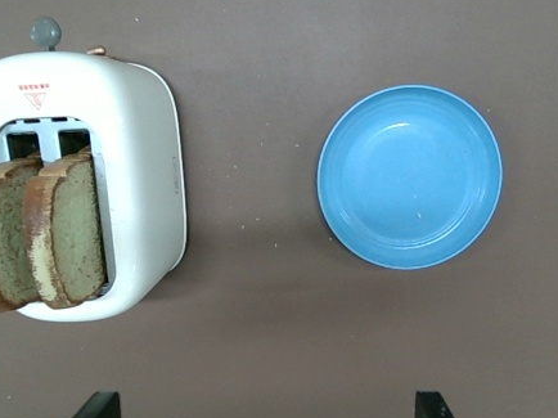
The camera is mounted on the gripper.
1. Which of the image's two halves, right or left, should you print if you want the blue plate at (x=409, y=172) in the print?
Right.
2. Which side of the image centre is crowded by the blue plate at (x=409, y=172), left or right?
Right.
